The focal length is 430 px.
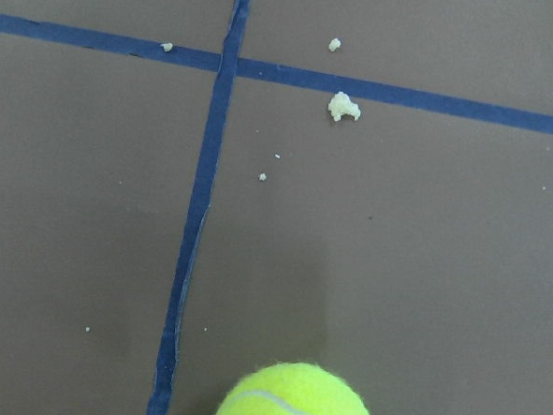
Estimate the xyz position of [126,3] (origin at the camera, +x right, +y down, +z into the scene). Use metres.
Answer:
(-0.079, -0.107, 0.229)

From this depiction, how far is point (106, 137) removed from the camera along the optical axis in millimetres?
220

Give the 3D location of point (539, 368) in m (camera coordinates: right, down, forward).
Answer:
(0.129, 0.079, 0.211)

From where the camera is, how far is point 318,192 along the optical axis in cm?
22.0

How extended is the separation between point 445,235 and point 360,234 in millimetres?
43

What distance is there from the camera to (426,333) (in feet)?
0.697

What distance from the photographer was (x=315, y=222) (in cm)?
21.8

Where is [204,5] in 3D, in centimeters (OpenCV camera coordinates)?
(-3.8, -10.7, 23.0)

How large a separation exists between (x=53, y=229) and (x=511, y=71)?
24.9cm

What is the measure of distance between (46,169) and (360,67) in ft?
0.552

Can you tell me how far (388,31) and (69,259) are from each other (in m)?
0.201

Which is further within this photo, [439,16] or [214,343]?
[439,16]

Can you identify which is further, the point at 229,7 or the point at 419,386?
the point at 229,7

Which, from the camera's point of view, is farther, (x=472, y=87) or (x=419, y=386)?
(x=472, y=87)

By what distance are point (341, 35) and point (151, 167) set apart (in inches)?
4.76

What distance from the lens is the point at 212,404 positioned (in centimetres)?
20.5

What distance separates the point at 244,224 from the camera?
8.53 inches

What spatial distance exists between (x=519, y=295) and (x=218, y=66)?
0.192 m

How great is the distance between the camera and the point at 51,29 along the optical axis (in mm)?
225

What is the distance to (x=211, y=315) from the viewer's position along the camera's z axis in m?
0.210

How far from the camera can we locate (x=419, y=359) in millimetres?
211
